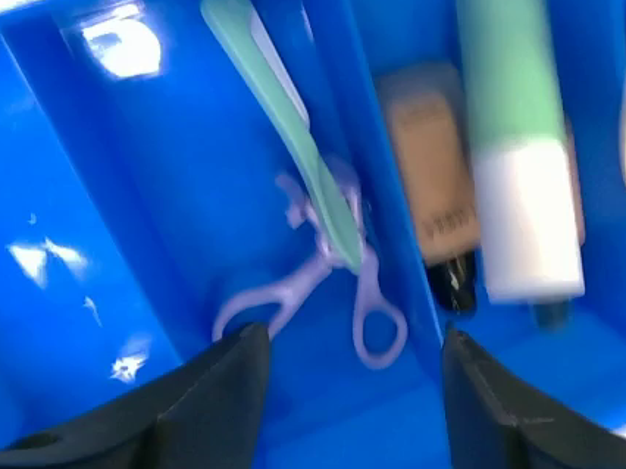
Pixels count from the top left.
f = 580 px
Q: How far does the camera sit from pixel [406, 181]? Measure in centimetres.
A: 20 cm
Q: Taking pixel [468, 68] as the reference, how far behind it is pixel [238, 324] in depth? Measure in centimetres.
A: 5 cm
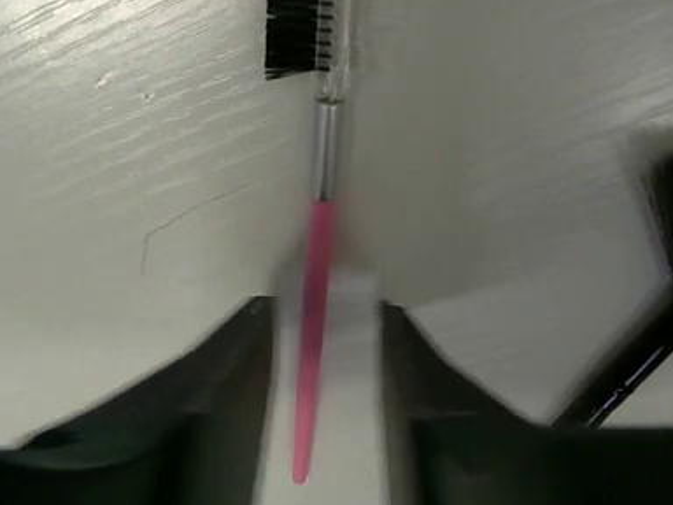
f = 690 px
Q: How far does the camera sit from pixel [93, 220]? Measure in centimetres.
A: 15 cm
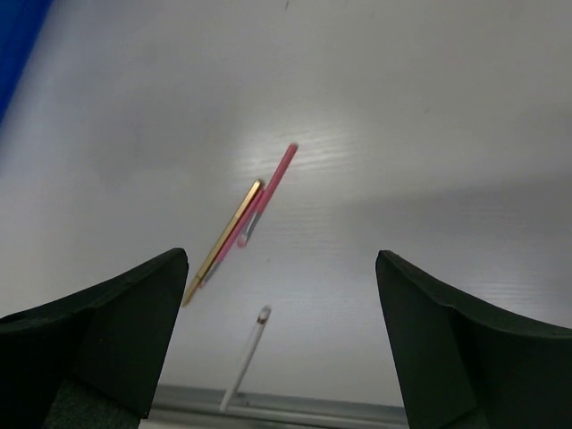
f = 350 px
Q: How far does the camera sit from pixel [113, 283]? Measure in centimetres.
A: 10 cm
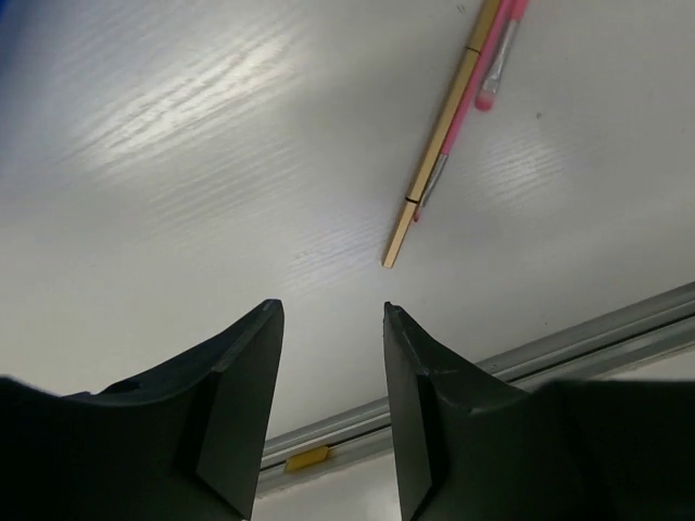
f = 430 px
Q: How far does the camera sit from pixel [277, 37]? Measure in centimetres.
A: 19 cm
